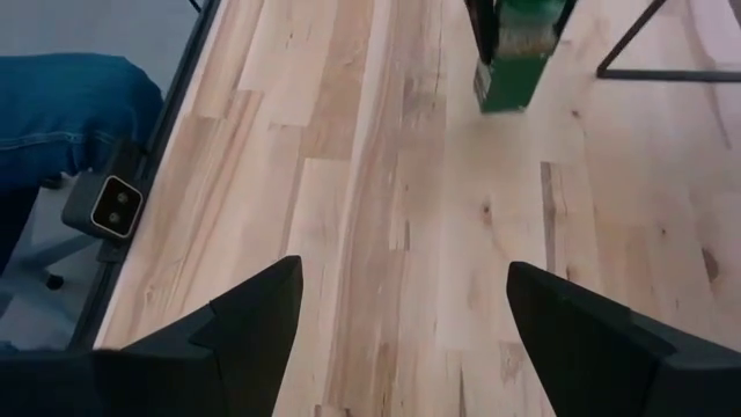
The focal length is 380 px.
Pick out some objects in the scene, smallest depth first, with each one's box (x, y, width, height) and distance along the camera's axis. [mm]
1. black metal stand: [68, 0, 153, 350], 325 mm
2. black metal stand: [596, 0, 145, 82], 382 mm

